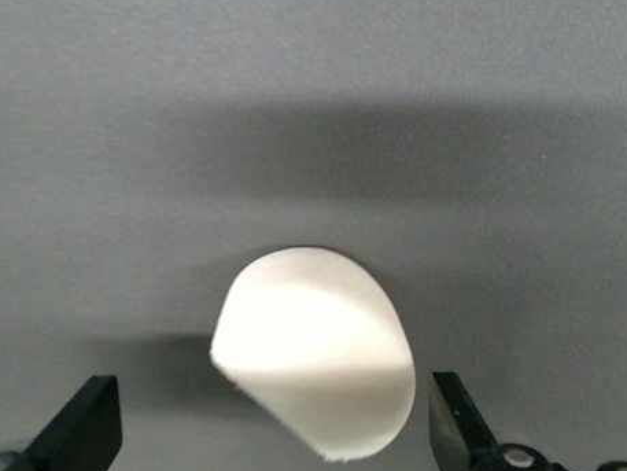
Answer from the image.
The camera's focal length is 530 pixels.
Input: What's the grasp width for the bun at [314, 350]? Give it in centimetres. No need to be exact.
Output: ~7 centimetres
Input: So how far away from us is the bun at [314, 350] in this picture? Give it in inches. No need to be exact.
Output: ~6 inches
